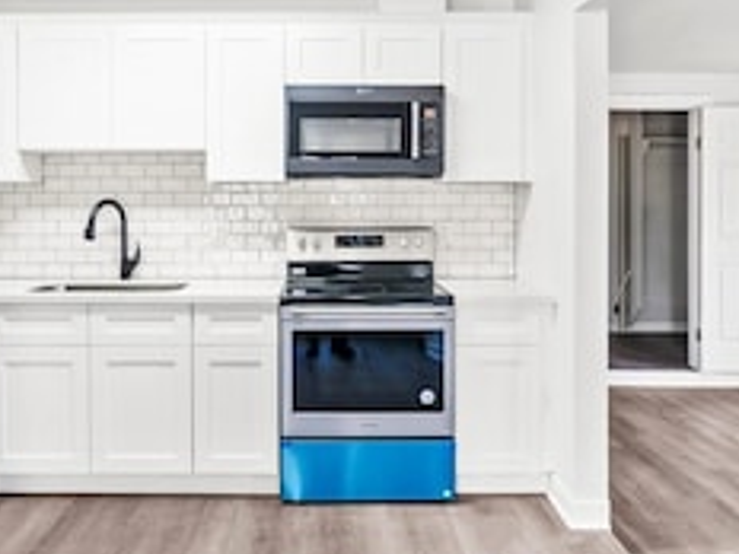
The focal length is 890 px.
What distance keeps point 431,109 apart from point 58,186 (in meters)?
1.95

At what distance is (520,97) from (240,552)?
7.76 ft

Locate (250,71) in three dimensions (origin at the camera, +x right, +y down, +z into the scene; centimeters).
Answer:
(-57, -98, 412)

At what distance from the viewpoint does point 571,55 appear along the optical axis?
361 cm

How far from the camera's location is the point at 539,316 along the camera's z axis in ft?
13.3

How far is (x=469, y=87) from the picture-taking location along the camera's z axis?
4168mm

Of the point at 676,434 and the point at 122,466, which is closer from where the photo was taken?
the point at 122,466

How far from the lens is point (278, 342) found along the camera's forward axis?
3965 mm

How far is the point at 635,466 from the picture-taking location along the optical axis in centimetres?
473

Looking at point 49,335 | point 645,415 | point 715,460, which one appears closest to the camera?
point 49,335

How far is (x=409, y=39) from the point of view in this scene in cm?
412

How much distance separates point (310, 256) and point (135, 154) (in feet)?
3.46

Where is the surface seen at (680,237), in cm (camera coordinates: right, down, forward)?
(306, -42, 896)

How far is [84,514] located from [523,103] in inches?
106

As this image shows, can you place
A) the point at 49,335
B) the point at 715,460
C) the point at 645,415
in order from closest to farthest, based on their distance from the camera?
1. the point at 49,335
2. the point at 715,460
3. the point at 645,415

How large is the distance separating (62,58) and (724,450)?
4037 mm

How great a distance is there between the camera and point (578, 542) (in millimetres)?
3600

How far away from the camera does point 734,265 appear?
21.5 feet

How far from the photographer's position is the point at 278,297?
398cm

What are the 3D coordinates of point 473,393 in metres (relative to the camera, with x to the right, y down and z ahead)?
(0.45, 0.51, 4.05)

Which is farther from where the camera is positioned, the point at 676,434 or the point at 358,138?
the point at 676,434

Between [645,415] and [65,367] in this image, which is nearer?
[65,367]

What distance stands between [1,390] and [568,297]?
2.52m
